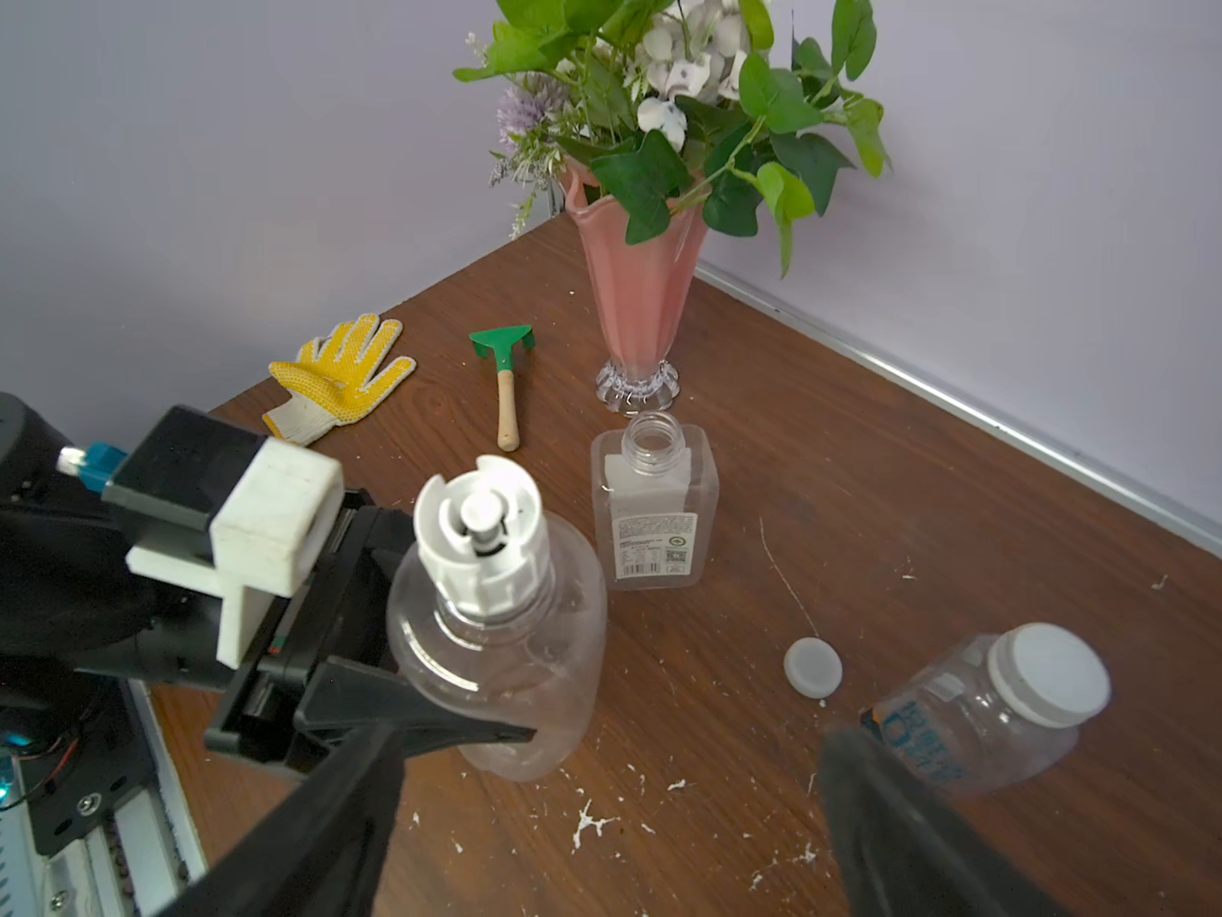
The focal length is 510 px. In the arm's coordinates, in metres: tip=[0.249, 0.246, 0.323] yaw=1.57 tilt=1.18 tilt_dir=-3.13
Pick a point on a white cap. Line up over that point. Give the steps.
White cap: at (1047, 673)
Going straight down, the gripper lands at: (606, 887)
Gap right in the picture ≈ 0.209 m
Gap up in the picture ≈ 0.066 m
Picture right, in the arm's axes = (cos(yaw), sin(yaw)) = (cos(1.57), sin(1.57)) = (0.001, 1.000)
Picture up, in the arm's axes = (-sin(yaw), cos(yaw)) = (-1.000, 0.001)
Move = gap right × picture right + gap up × picture up = 0.209 × (0.001, 1.000) + 0.066 × (-1.000, 0.001) = (-0.066, 0.209) m
Target = tip + move = (0.249, 0.246) + (-0.066, 0.209) = (0.183, 0.455) m
Length of the move = √((-0.066)² + 0.209²) = 0.219 m
Already lined up (within 0.02 m)? 0.219 ≥ 0.02, so no
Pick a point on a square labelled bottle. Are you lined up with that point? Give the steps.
Square labelled bottle: at (655, 479)
Going straight down, the gripper lands at: (606, 887)
Gap right in the picture ≈ 0.038 m
Gap up in the picture ≈ 0.191 m
Picture right, in the arm's axes = (cos(yaw), sin(yaw)) = (cos(1.57), sin(1.57)) = (0.001, 1.000)
Picture up, in the arm's axes = (-sin(yaw), cos(yaw)) = (-1.000, 0.001)
Move = gap right × picture right + gap up × picture up = 0.038 × (0.001, 1.000) + 0.191 × (-1.000, 0.001) = (-0.191, 0.038) m
Target = tip + move = (0.249, 0.246) + (-0.191, 0.038) = (0.058, 0.284) m
Length of the move = √((-0.191)² + 0.038²) = 0.195 m
Lined up (within 0.02 m)? 0.195 ≥ 0.02, so no
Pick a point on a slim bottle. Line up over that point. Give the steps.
Slim bottle: at (497, 597)
Going straight down, the gripper lands at: (606, 887)
Gap right in the picture ≈ -0.025 m
Gap up in the picture ≈ 0.039 m
Picture right, in the arm's axes = (cos(yaw), sin(yaw)) = (cos(1.57), sin(1.57)) = (0.001, 1.000)
Picture up, in the arm's axes = (-sin(yaw), cos(yaw)) = (-1.000, 0.001)
Move = gap right × picture right + gap up × picture up = -0.025 × (0.001, 1.000) + 0.039 × (-1.000, 0.001) = (-0.039, -0.025) m
Target = tip + move = (0.249, 0.246) + (-0.039, -0.025) = (0.210, 0.221) m
Length of the move = √((-0.039)² + (-0.025)²) = 0.046 m
Already lined up (within 0.02 m)? 0.046 ≥ 0.02, so no
